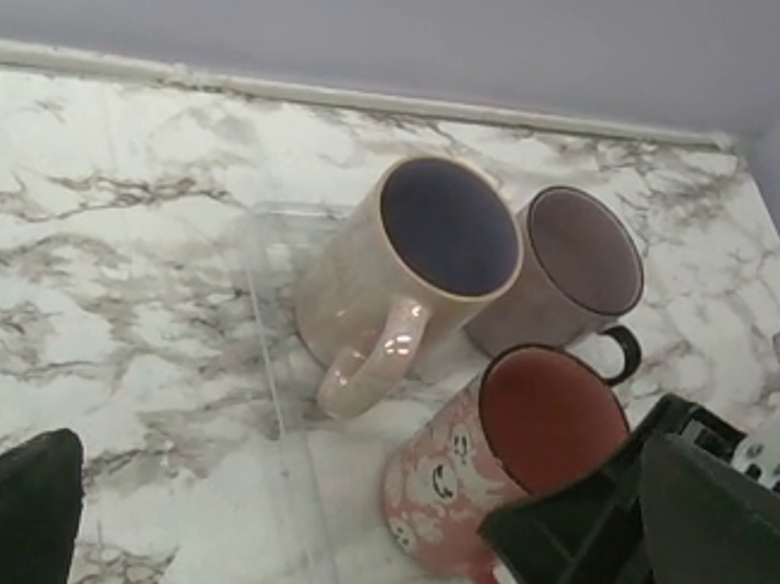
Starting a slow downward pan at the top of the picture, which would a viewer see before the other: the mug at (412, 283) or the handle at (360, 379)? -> the mug
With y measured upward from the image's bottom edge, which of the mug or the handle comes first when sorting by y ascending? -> the handle
